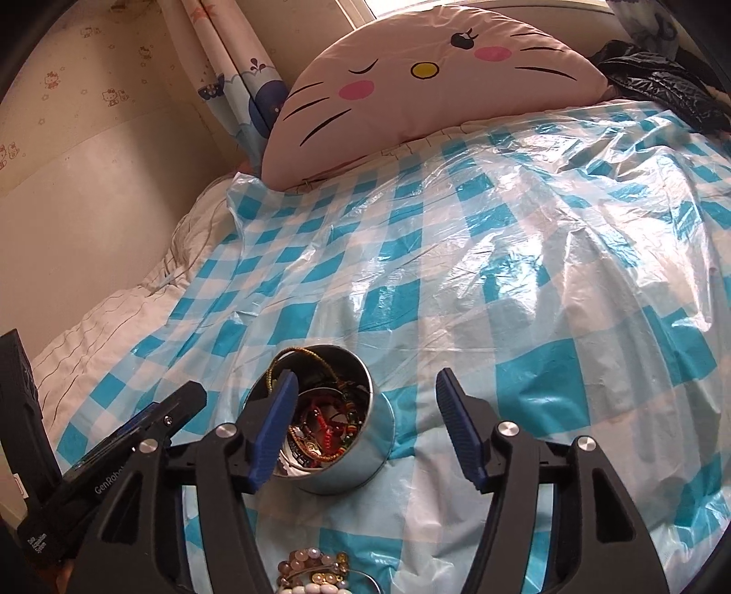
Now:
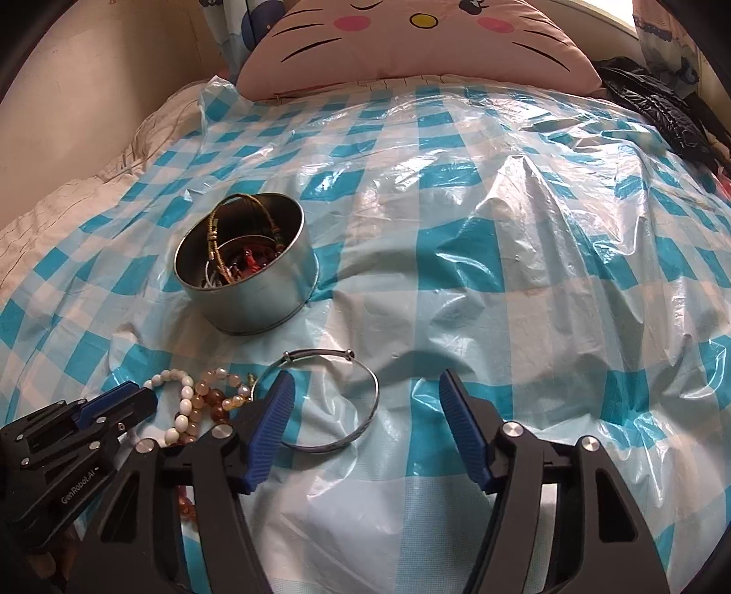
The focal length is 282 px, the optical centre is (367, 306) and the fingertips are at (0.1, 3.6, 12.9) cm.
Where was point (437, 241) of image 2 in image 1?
[518, 381]
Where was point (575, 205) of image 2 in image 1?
[645, 274]
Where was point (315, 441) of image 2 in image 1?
out of view
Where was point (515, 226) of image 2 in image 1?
[596, 340]
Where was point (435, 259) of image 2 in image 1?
[519, 405]
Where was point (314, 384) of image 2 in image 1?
[406, 552]
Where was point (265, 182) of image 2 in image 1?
[317, 307]
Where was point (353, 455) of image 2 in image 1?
out of view
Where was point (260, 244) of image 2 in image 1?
[327, 395]
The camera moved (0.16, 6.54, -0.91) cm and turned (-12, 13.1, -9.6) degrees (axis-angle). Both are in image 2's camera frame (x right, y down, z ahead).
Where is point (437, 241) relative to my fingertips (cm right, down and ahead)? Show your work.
Same point in image 1: (518, 381)
Lens distortion: too large to triangulate
Estimated depth ≈ 17.7 cm
Right of the camera ≈ 4.6 cm
Down from the camera ≈ -4.3 cm
From the fingertips = (right, down, depth) - fingertips = (4.6, -4.3, 17.7) - (0.1, 3.6, 12.9) = (4.5, -7.9, 4.8) cm
Between the fingers? no
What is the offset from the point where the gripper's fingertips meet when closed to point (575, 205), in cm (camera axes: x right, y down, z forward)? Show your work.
Same point in image 1: (645, 274)
Lens distortion: too large to triangulate
Estimated depth ≈ 18.3 cm
Right of the camera ≈ 18.1 cm
Down from the camera ≈ -8.8 cm
From the fingertips = (right, down, depth) - fingertips = (18.1, -8.8, 18.3) - (0.1, 3.6, 12.9) = (18.0, -12.4, 5.4) cm
Between the fingers? no
